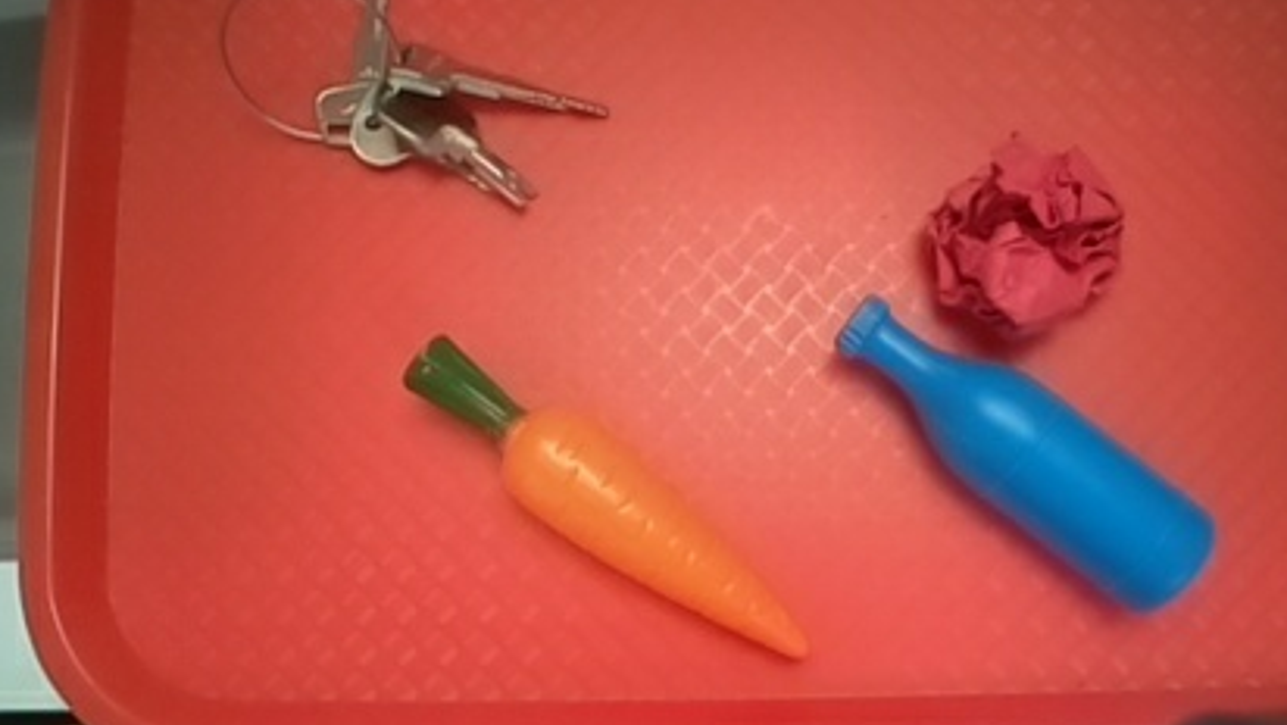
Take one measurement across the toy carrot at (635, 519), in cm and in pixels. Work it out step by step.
Actual size ≈ 12.3 cm
Edges: (412, 363), (803, 637)
Apparent size = √((803 − 412)² + (637 − 363)²) = 477 px
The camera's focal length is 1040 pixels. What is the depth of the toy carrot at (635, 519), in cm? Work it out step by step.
Depth = focal length × actual size / apparent size = 1040 × 12.3 / 477 = 26.8 cm
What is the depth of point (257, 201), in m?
0.288
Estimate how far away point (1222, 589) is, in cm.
28.7
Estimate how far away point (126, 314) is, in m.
0.284
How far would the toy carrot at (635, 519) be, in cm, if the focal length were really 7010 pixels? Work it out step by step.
Depth = focal length × actual size / apparent size = 7010 × 12.3 / 477 = 180.8 cm
